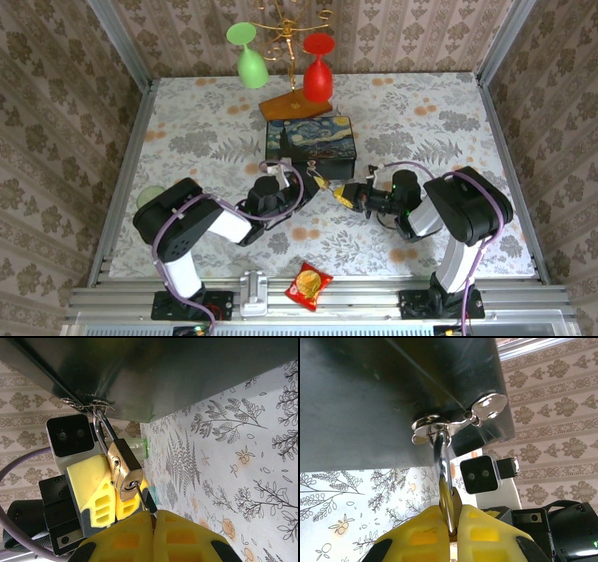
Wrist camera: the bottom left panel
### What depth does the camera see the padlock located at (124, 469) at? (Unit: cm)
Approximately 9.9 cm.

### Depth reading at the point at (71, 482)? (Unit: cm)
Approximately 12.8 cm.

### Is the separation between the point at (152, 539) and the camera under 5 cm?
Nope.

### Please report the distance between the lens and the point at (24, 428). (Unit: cm)
Approximately 69.1 cm.

### What's the camera depth reading for the point at (22, 524)? (Unit: cm)
Approximately 20.2 cm.

### How far away from the viewer does the point at (168, 503) sit? (Unit: cm)
Approximately 38.0 cm.

